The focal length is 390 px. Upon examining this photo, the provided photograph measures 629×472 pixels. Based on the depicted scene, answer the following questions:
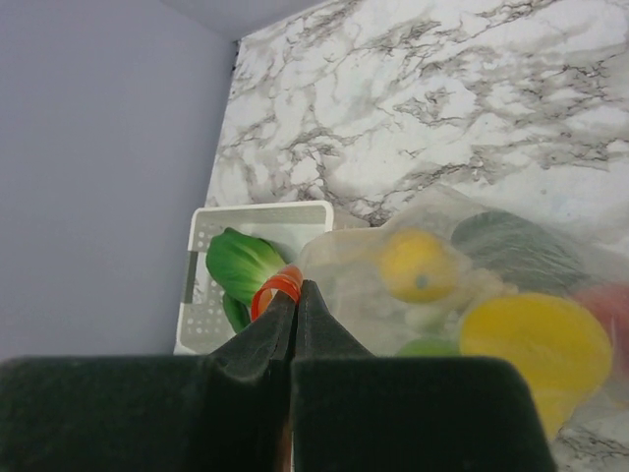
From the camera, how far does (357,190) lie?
0.48 meters

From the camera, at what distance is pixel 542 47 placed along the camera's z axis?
34.7cm

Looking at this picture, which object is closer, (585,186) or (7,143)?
(585,186)

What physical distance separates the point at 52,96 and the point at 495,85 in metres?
0.64

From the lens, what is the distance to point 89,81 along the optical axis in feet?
2.07

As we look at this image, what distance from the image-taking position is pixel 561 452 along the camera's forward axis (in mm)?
295

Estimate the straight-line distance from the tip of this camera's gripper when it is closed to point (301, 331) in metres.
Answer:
0.06

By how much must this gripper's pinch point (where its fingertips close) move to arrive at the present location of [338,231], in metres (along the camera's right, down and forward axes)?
(0.029, -0.027, 0.272)

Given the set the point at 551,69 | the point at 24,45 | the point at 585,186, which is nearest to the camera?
the point at 585,186

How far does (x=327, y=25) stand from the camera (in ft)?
1.85

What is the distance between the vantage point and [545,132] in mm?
335

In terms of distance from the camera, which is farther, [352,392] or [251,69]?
[251,69]

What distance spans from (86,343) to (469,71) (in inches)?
29.30

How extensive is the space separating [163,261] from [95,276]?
0.12 meters

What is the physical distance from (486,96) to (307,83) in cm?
28.5

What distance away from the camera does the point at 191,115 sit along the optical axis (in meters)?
0.75

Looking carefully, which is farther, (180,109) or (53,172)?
(180,109)

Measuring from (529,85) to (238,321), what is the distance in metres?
0.47

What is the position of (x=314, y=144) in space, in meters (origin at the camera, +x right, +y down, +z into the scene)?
(-0.003, -0.132, 0.545)

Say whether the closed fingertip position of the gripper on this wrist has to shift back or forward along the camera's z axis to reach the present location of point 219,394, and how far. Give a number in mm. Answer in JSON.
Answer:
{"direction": "back", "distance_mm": 109}

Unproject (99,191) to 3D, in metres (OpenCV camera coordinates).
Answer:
(-0.379, -0.082, 0.667)

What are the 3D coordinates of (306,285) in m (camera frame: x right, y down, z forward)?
(-0.004, 0.017, 0.136)

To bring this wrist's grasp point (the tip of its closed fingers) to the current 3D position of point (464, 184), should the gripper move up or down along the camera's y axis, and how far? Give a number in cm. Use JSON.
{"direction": "up", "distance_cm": 7.3}

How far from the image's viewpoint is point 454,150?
15.49 inches

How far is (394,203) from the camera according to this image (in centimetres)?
43.6

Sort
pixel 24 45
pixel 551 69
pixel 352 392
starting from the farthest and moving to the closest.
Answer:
pixel 24 45 → pixel 551 69 → pixel 352 392

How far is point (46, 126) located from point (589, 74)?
0.71 m
